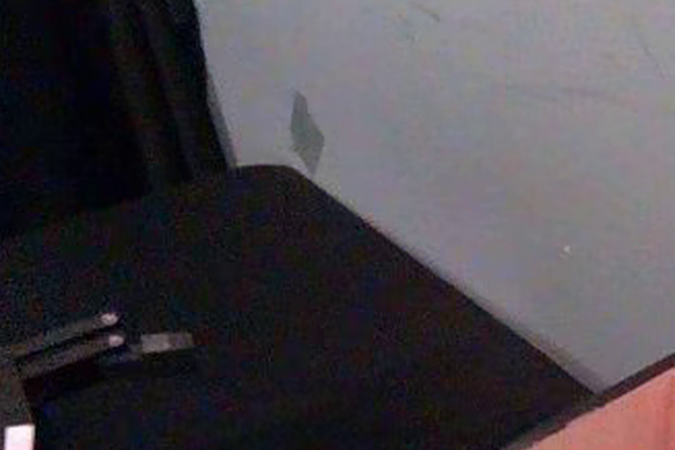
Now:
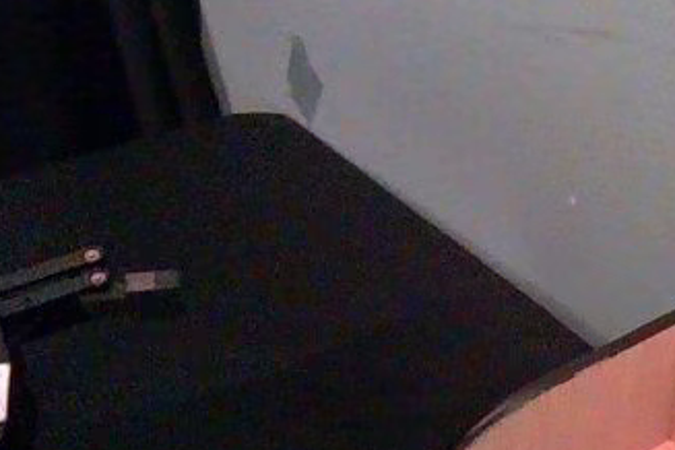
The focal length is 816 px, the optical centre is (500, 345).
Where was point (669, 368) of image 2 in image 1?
[658, 415]
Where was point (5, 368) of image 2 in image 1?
[28, 429]
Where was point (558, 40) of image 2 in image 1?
[547, 100]
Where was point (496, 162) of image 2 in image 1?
[492, 213]
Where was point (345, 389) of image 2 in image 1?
[352, 437]
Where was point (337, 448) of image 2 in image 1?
out of view
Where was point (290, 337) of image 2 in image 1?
[297, 387]
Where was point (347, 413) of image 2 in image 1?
out of view
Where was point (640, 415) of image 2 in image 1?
out of view
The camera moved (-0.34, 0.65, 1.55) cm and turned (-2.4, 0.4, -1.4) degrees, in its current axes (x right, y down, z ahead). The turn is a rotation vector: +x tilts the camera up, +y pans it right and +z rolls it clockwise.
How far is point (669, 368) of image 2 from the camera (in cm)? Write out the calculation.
Same point in image 1: (658, 415)
Lens distortion: small
With the camera's turn undone = (658, 415) rotated by (2.4, -0.4, 1.4) degrees = (650, 384)
Shift in x = 650 - 669 = -19 px
Pixels from centre = 650 - 500 = 150 px
Depth = (focal length * move right - pixels from centre * move ahead) / shift = (816 * (-0.34) - 150 * 1.55) / (-19) = (-277.44 - 232.5) / (-19) = -509.94 / (-19) = 26.8 cm
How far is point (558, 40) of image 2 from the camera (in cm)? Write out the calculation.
Same point in image 1: (547, 100)
Lens distortion: small
With the camera's turn undone = (547, 100) rotated by (2.4, -0.4, 1.4) degrees = (548, 64)
Shift in y = 64 - 40 = 24 px
Pixels from centre = 64 - 345 = -281 px
Depth = (focal length * move down - pixels from centre * move ahead) / shift = (816 * 0.65 - (-281) * 1.55) / 24 = (530.4 - (-435.55)) / 24 = 965.95 / 24 = 40.2 cm
